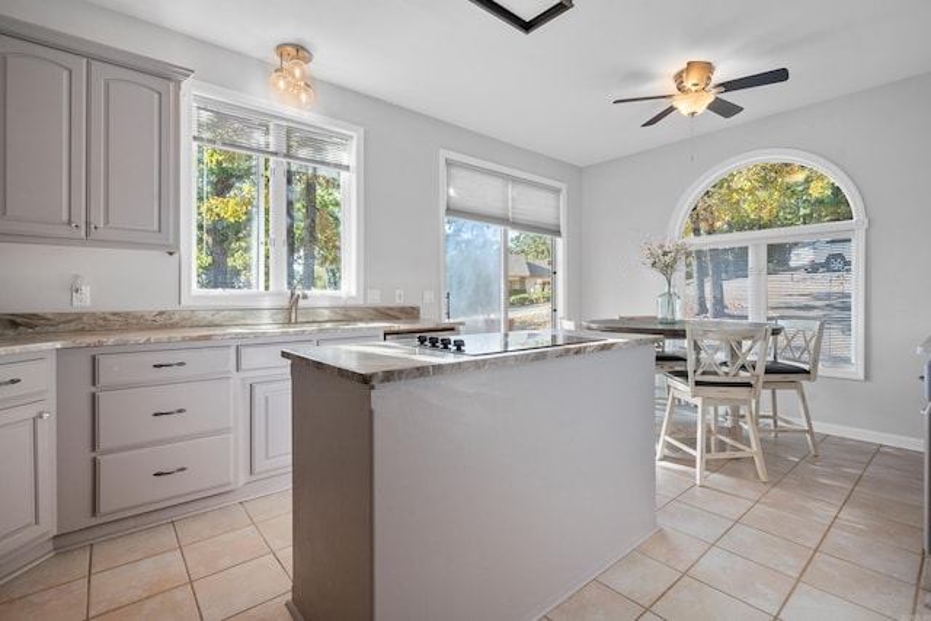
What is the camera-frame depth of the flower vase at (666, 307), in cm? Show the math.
Opposite edges: (668, 289), (668, 321)
Real span parallel to the image plane ≈ 24.3 cm
Span in pixels = 321 - 289 = 32 px
Focal length ≈ 450 px
Depth = focal length × real span / span in pixels = 450 × 24.3 / 32 = 341.7 cm
